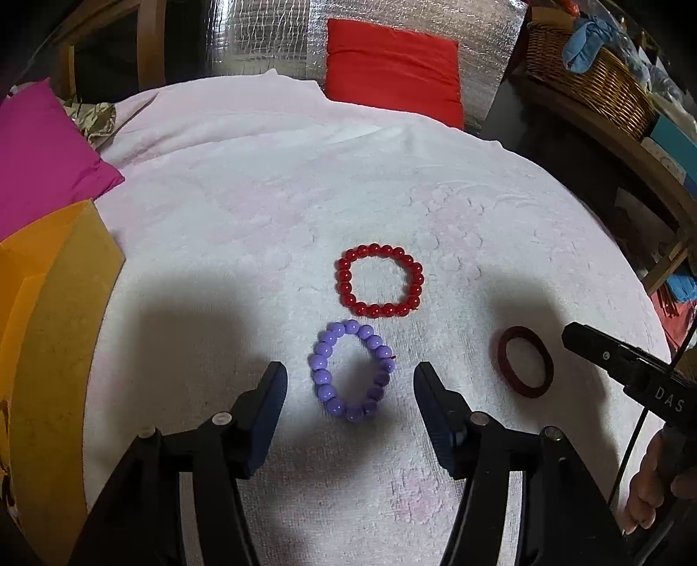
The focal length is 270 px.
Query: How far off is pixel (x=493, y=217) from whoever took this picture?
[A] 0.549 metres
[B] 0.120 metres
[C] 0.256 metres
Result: [C] 0.256 metres
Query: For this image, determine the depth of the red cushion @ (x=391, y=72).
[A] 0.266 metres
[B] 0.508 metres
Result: [B] 0.508 metres
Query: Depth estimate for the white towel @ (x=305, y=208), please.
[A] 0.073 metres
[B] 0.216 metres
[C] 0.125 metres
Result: [B] 0.216 metres
